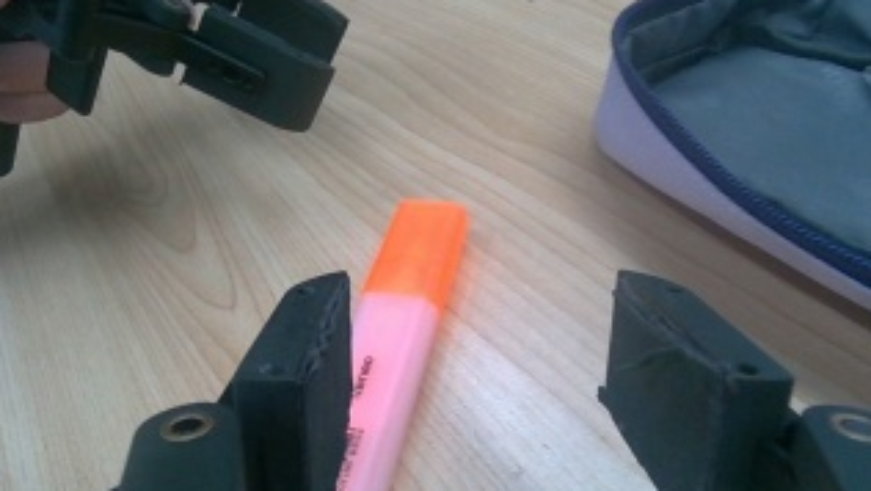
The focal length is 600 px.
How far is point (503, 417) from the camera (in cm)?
15.9
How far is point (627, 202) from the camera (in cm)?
20.3
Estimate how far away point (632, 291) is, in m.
0.093
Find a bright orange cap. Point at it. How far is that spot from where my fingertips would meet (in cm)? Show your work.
Where the fingertips would meet: pixel (479, 318), depth ~ 11.2 cm
Bright orange cap: pixel (414, 268), depth ~ 17.7 cm
Ahead = object depth - fingertip depth = 17.7 - 11.2 = 6.5 cm
Right of the fingertips ~ -1.4 cm
Down from the fingertips ~ -1.1 cm
Distance = sqrt(ahead**2 + right**2 + down**2) = sqrt(6.5**2 + (-1.4)**2 + (-1.1)**2) = 6.7 cm
